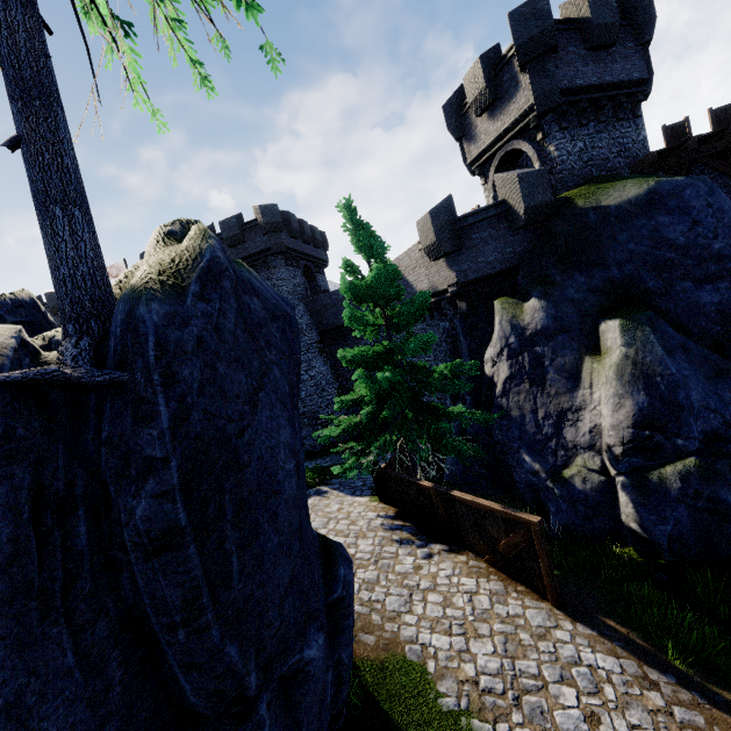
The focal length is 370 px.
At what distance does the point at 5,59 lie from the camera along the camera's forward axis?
2276 millimetres

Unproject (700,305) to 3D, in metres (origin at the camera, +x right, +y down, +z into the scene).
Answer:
(10.08, -1.82, 11.22)

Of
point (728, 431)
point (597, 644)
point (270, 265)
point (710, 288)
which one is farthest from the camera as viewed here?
point (270, 265)

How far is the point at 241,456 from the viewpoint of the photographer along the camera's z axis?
81.6 inches

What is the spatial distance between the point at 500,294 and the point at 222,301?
49.1 feet

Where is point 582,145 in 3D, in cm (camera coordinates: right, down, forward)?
(878, -889, 1506)

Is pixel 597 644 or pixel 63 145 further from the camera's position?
pixel 597 644

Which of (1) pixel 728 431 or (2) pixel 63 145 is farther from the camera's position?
(1) pixel 728 431

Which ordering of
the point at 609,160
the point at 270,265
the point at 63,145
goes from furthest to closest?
1. the point at 270,265
2. the point at 609,160
3. the point at 63,145

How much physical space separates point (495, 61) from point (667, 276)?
38.6ft

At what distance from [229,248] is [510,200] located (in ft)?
63.9

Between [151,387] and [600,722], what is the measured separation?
8035mm

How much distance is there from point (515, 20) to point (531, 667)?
19549 millimetres

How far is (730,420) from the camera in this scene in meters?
9.47

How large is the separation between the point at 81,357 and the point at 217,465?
37.9 inches

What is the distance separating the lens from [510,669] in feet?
21.2

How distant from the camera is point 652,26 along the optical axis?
14797mm

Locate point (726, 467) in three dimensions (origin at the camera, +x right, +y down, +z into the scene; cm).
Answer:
(891, 252, 917)

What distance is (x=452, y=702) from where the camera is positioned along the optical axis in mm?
6073

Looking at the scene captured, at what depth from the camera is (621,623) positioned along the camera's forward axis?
23.9 ft

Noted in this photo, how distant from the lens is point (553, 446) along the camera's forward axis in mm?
11774

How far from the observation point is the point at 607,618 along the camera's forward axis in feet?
24.2
